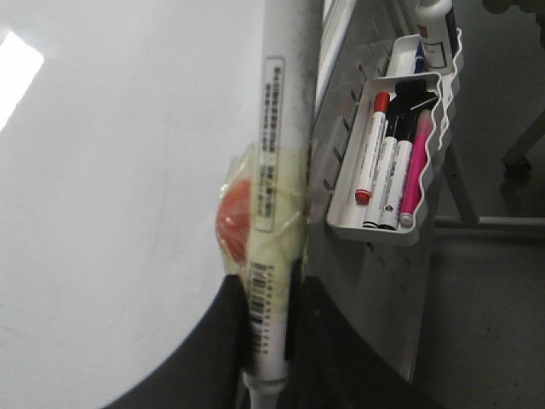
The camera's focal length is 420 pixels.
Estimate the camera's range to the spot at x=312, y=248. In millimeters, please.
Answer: ~383 millimeters.
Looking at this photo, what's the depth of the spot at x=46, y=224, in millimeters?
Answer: ~216 millimeters.
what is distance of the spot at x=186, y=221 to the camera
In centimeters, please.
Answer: ~24 centimeters.
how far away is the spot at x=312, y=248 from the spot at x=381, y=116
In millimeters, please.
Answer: ~178 millimeters.
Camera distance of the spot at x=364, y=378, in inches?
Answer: ~3 inches.
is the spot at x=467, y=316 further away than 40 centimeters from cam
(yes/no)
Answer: Yes.
